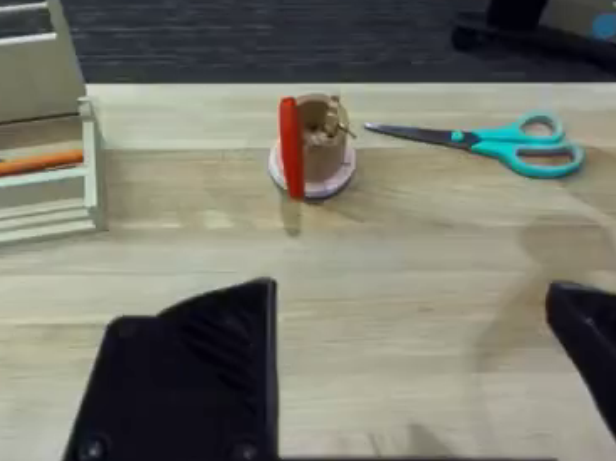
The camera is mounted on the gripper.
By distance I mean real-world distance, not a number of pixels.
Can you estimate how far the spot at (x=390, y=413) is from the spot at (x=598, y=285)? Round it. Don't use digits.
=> Twenty-two centimetres
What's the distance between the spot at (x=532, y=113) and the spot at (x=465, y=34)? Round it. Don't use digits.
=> One hundred thirty-eight centimetres
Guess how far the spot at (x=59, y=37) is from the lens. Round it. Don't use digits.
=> Fifty centimetres
